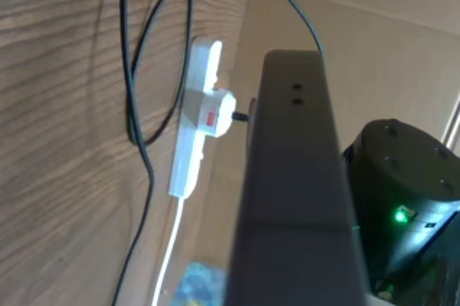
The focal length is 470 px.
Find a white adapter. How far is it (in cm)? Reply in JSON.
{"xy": [206, 102], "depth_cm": 55.8}
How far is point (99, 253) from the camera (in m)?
0.409
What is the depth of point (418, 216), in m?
0.211
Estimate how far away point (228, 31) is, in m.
0.760
